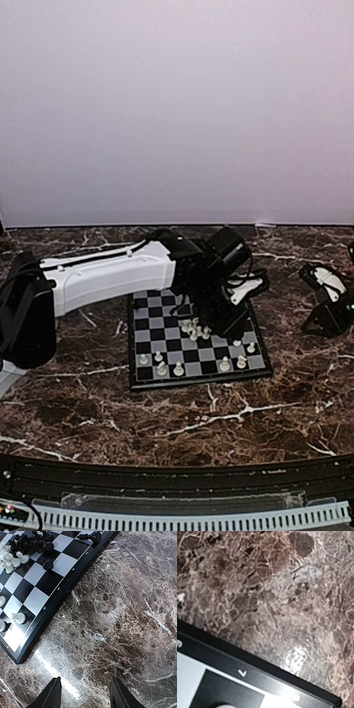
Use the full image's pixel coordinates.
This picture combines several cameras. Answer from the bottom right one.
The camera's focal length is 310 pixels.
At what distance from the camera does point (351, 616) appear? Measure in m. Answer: The camera is 0.191 metres from point (351, 616).
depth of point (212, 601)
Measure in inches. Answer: The camera is 6.0 inches from point (212, 601).
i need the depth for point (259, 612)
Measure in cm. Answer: Estimated at 16.4 centimetres.
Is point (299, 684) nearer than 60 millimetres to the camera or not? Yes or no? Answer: no
